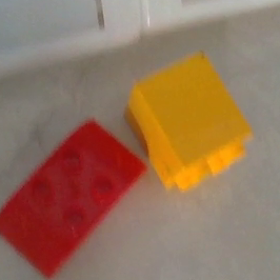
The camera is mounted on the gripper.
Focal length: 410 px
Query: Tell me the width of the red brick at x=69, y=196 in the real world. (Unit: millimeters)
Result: roughly 31 mm
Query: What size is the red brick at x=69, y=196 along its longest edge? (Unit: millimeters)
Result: Somewhere around 58 mm.
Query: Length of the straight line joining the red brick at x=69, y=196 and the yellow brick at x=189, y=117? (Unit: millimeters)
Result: roughly 54 mm
